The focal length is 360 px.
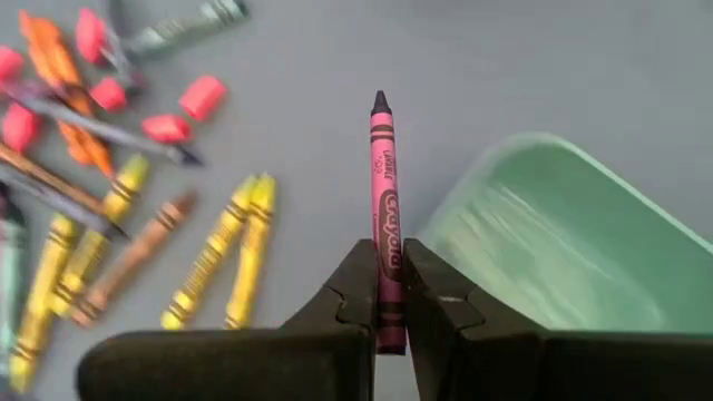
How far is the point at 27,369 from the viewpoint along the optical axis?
189mm

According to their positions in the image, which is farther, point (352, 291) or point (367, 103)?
point (367, 103)

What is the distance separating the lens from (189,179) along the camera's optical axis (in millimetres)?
203

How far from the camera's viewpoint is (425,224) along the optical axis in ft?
0.666

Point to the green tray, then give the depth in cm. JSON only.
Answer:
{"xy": [579, 241], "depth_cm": 19.6}

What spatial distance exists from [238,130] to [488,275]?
0.529 feet

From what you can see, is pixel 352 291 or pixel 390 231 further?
pixel 390 231

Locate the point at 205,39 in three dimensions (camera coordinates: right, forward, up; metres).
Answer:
(-0.085, 0.208, 0.093)

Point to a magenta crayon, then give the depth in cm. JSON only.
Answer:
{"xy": [383, 212], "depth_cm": 10.7}

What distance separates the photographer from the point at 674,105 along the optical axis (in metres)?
0.209

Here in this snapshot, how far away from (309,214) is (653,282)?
0.602 feet

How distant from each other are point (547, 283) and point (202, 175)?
20.1cm

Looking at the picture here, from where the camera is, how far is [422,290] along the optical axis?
3.01 inches

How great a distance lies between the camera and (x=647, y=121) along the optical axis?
0.684 feet

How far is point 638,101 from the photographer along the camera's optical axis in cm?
20.9

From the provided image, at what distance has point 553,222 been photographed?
0.197m

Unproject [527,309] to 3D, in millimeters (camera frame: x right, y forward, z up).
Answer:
(96, 198, -60)

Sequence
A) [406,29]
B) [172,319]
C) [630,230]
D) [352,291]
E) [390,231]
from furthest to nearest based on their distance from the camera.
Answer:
[406,29] > [172,319] > [630,230] > [390,231] > [352,291]

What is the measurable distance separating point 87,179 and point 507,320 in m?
0.226
